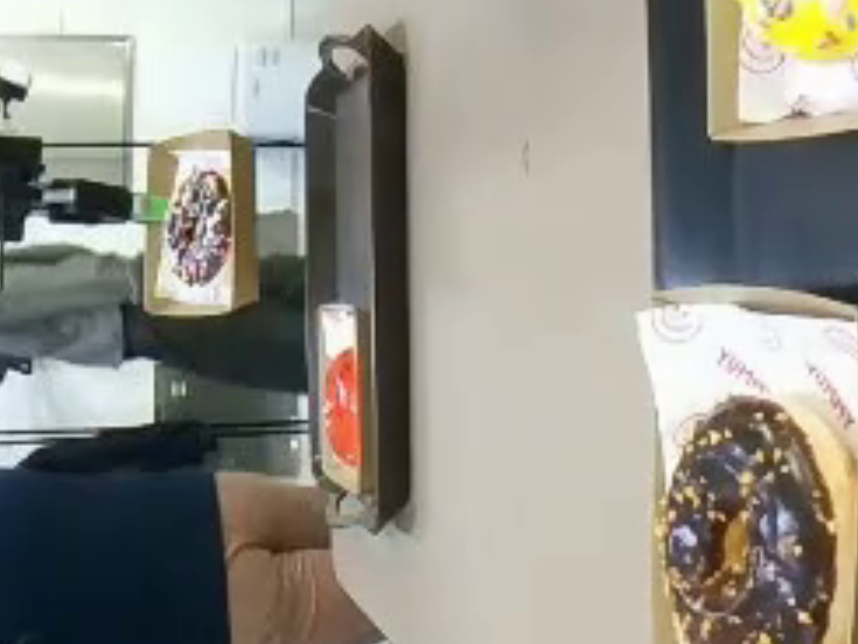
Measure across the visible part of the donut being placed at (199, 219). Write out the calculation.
Physical size ≈ 9.5 cm
Edges: (199, 169), (199, 285)
Size in pixels = 285 − 169 = 116 px
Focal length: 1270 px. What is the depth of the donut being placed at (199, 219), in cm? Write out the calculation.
Distance from the camera = focal length × physical size / size in pixels = 1270 × 9.5 / 116 = 104.0 cm
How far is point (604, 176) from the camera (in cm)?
57.7
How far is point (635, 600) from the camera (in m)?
0.56
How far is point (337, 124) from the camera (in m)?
1.14
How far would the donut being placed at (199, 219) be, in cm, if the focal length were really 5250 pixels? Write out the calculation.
Distance from the camera = focal length × physical size / size in pixels = 5250 × 9.5 / 116 = 430.0 cm
